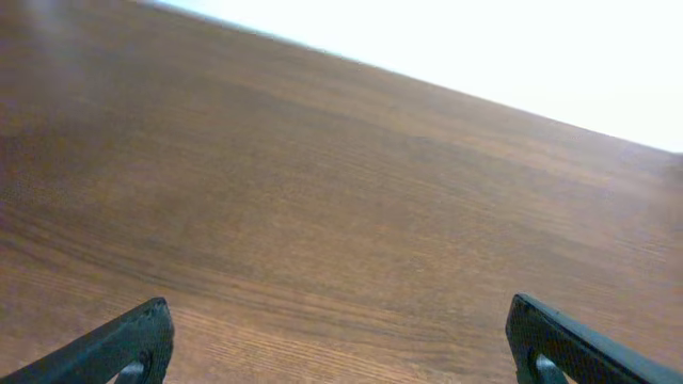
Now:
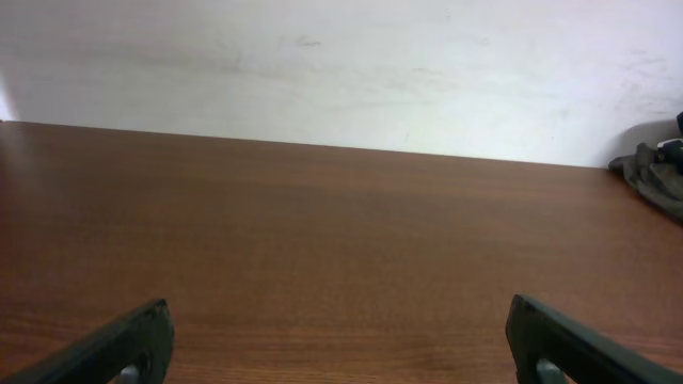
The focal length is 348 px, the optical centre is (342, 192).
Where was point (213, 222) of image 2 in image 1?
[243, 146]
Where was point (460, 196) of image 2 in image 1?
[518, 164]
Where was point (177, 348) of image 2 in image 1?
[191, 293]
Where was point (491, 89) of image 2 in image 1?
[602, 35]
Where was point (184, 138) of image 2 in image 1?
[222, 24]
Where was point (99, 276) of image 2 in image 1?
[119, 192]
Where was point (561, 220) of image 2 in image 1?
[624, 217]
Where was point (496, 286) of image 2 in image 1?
[531, 286]
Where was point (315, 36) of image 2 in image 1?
out of view
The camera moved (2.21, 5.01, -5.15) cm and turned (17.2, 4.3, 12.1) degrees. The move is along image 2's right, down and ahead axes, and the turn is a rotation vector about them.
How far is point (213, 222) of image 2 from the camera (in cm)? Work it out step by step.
Same point in image 1: (243, 146)
Lens distortion: small
With the camera's turn undone = (243, 146) rotated by (-17.2, -4.3, -12.1) degrees = (216, 276)
Shift in y = 276 - 222 = 54 px
Pixels from centre = 276 - 192 = 84 px
Depth = (focal length * move down - pixels from centre * move ahead) / shift = (348 * 5.01 - 84 * (-5.15)) / 54 = (1743.48 - (-432.6)) / 54 = 2176.08 / 54 = 40.3 cm
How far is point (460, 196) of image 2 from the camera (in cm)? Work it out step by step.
Same point in image 1: (518, 164)
Lens distortion: small
With the camera's turn undone = (518, 164) rotated by (-17.2, -4.3, -12.1) degrees = (489, 235)
Shift in y = 235 - 196 = 39 px
Pixels from centre = 235 - 192 = 43 px
Depth = (focal length * move down - pixels from centre * move ahead) / shift = (348 * 5.01 - 43 * (-5.15)) / 39 = (1743.48 - (-221.45)) / 39 = 1964.93 / 39 = 50.4 cm
